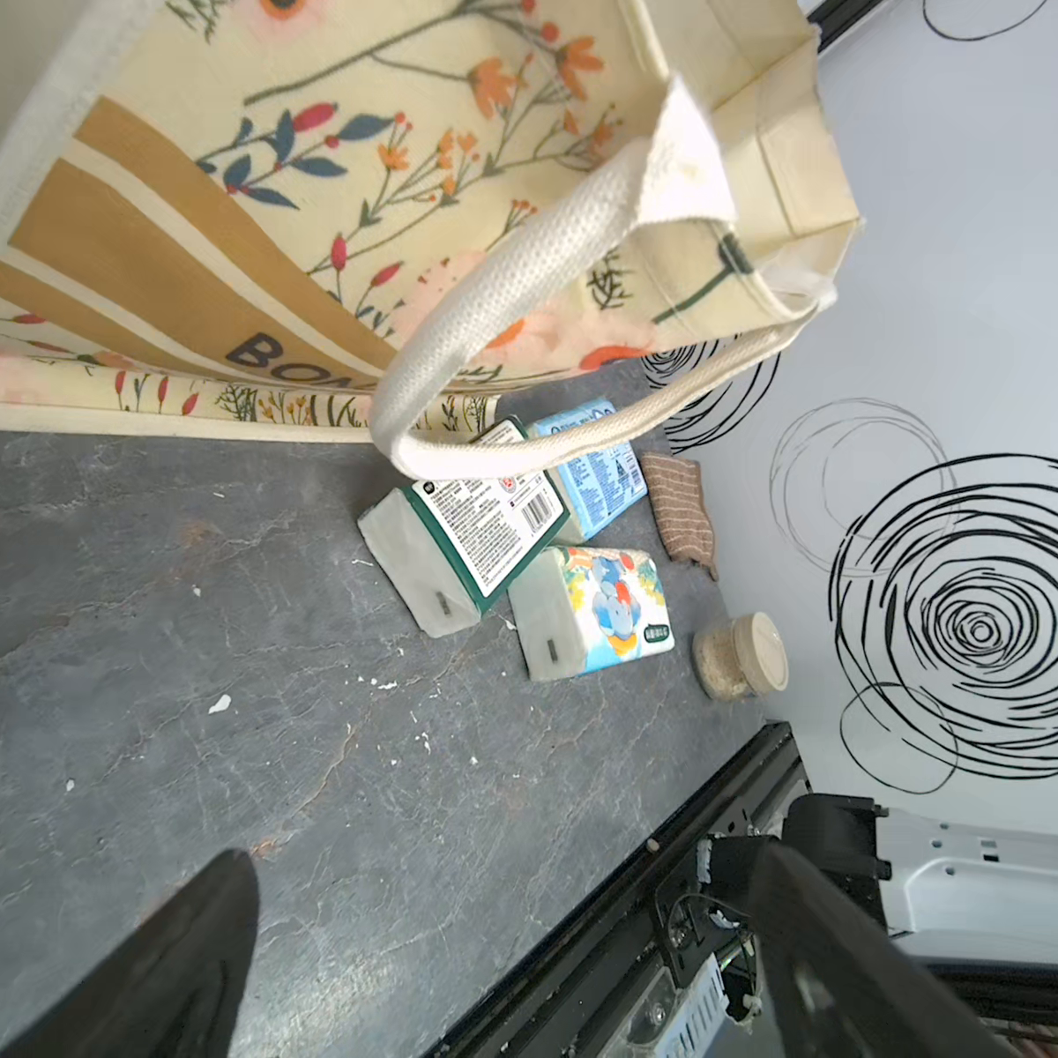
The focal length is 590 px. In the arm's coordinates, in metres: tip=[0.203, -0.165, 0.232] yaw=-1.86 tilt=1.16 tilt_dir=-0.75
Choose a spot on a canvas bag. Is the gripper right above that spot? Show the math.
Canvas bag: at (206, 200)
Spot straight below the gripper: (99, 878)
Offset right in the image ≈ -0.062 m (measured parallel to the ground, though from here the point appears right of the landing spot)
Offset up in the image ≈ 0.161 m
Image right, in the arm's axes = (cos(yaw), sin(yaw)) = (cos(-1.86), sin(-1.86)) = (-0.285, -0.958)
Image up, in the arm's axes = (-sin(yaw), cos(yaw)) = (0.958, -0.285)
Move = offset right · image right + offset up · image up = -0.062 · (-0.285, -0.958) + 0.161 · (0.958, -0.285) = (0.172, 0.014) m
New position = tip + move = (0.203, -0.165) + (0.172, 0.014) = (0.375, -0.151) m
Distance to move = √(0.172² + 0.014²) = 0.173 m
Lined up (within 0.02 m)? 0.173 ≥ 0.02, so no
